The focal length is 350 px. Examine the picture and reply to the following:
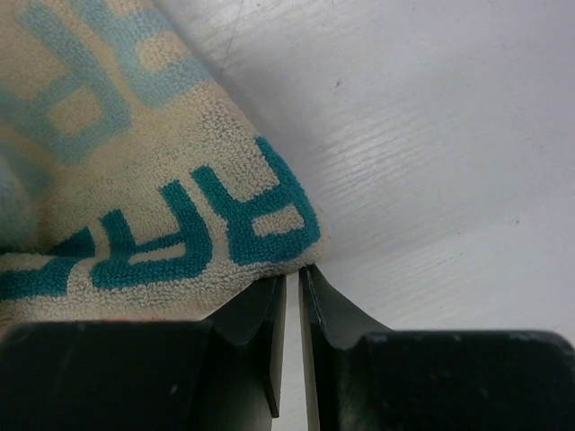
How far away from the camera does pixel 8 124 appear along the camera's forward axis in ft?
0.373

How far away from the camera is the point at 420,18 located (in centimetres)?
11.9

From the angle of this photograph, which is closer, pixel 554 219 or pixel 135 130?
pixel 135 130

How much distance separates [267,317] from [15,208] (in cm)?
9.3

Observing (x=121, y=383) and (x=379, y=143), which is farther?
(x=379, y=143)

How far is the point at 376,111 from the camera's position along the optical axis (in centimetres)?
13.1

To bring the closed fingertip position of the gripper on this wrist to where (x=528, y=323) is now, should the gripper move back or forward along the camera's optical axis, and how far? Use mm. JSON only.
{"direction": "forward", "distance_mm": 27}

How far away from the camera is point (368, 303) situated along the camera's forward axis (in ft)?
0.542

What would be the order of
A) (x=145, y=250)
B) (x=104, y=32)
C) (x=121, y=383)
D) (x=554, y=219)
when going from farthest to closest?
1. (x=554, y=219)
2. (x=145, y=250)
3. (x=104, y=32)
4. (x=121, y=383)

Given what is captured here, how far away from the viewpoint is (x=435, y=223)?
0.150m

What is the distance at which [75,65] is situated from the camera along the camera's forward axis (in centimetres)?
11.1

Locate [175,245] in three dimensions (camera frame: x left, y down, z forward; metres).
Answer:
(0.043, 0.009, 0.126)

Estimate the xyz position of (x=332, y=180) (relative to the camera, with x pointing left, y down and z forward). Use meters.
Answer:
(-0.015, -0.016, 0.140)

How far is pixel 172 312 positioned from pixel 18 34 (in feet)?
0.323

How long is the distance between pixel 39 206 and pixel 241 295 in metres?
0.082

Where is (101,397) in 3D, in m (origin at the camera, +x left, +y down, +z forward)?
(0.017, 0.015, 0.030)

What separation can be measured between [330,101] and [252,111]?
0.028 metres

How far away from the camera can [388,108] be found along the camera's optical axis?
0.130m

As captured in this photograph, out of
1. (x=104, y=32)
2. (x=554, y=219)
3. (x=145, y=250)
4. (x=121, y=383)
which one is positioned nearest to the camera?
(x=121, y=383)

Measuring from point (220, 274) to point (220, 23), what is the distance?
8.3 cm

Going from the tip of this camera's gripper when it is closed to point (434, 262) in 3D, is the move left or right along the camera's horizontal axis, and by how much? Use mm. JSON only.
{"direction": "right", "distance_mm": 64}

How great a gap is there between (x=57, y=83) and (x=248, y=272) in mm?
87

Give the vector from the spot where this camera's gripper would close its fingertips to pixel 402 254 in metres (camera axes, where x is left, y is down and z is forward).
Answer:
(-0.049, -0.003, 0.006)

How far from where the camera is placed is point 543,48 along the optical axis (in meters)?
0.126

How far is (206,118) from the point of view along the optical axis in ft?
0.373

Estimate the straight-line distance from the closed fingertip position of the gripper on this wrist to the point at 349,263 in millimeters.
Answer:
26

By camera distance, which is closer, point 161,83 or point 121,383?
point 121,383
